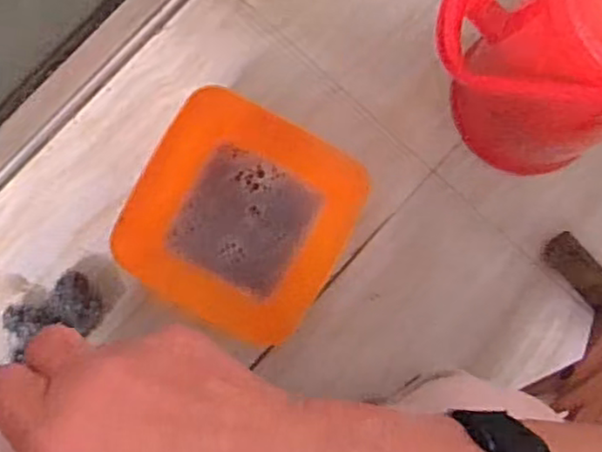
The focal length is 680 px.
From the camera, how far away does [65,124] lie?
0.731 metres

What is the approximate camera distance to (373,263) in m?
0.719

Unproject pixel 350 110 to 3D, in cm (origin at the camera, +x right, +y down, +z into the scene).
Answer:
(5.4, -12.4, 72.7)

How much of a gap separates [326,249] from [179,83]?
0.240 meters

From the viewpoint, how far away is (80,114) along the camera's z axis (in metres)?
0.731

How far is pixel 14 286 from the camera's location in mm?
704

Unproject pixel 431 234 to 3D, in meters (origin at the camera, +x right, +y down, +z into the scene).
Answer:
(0.141, 0.009, 0.733)

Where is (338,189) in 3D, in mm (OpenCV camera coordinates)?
(36, -35, 653)

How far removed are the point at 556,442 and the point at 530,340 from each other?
0.438m

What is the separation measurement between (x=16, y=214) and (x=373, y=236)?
1.245 ft

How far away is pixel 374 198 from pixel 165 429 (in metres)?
0.535

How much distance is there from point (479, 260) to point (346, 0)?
1.055 ft

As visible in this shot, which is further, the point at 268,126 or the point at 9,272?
the point at 9,272

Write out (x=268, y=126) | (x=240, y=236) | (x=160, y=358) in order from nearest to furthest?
(x=160, y=358) < (x=268, y=126) < (x=240, y=236)

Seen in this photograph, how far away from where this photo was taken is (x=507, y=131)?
71.3 cm

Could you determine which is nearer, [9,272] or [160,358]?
[160,358]

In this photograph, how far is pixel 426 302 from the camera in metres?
0.731

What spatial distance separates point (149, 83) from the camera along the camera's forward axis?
726 millimetres

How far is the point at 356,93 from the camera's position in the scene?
2.400 feet

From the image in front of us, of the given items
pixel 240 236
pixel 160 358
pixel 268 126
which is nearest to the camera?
pixel 160 358

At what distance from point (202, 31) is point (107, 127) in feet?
0.484

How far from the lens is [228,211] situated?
27.71 inches
